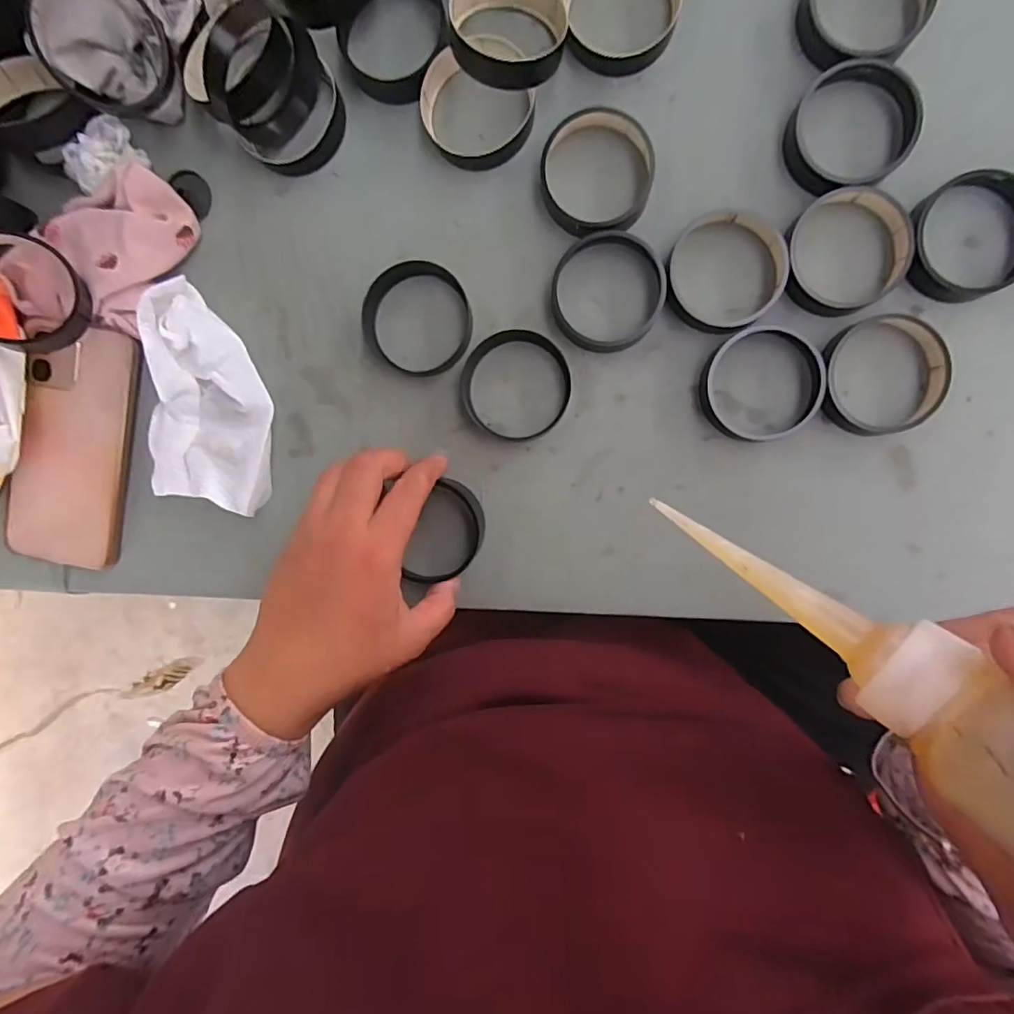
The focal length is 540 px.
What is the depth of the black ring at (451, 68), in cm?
33.3
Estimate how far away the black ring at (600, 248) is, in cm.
33.6
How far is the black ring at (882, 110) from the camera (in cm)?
30.7
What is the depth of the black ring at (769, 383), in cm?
32.9
